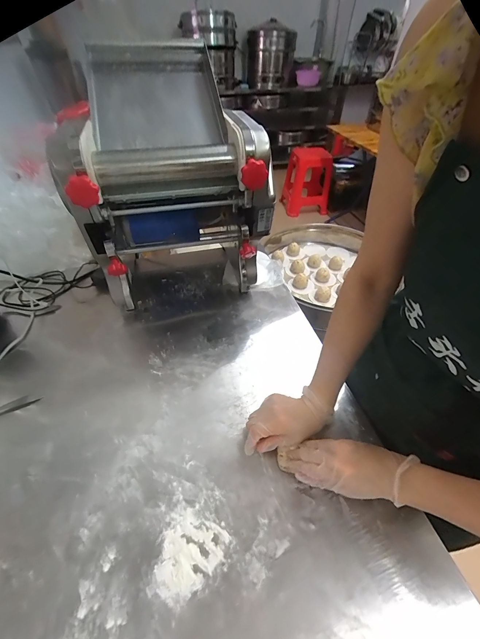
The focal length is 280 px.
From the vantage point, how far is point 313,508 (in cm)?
40.8

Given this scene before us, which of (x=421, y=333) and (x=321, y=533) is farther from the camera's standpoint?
(x=321, y=533)

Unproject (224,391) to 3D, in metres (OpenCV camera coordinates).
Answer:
(-0.029, 0.137, 0.533)

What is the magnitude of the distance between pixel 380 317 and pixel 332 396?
14.1 centimetres

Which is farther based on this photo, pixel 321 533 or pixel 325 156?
pixel 325 156

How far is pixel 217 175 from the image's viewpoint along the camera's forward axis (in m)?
0.52

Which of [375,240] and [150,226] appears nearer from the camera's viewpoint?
[375,240]

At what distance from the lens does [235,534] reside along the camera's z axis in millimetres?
386

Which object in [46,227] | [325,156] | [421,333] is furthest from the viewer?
[325,156]

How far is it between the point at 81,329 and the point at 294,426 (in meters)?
0.58

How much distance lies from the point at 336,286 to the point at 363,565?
0.83m

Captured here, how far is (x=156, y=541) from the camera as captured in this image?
38.0cm

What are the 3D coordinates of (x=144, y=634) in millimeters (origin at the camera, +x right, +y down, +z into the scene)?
(-109, 361, 321)

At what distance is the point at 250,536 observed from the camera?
1.260 ft

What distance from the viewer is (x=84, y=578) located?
35.1cm

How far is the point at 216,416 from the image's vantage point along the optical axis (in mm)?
500

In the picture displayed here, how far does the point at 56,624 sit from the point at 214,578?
187 millimetres

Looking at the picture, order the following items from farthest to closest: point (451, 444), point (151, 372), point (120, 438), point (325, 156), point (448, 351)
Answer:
1. point (325, 156)
2. point (151, 372)
3. point (120, 438)
4. point (451, 444)
5. point (448, 351)

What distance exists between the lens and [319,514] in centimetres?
40.2

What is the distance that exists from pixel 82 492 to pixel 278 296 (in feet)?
1.83

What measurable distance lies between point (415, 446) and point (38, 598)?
20.73 inches

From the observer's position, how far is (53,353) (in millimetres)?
680

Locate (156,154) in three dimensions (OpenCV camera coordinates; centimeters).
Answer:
(-14.4, -28.4, 48.3)
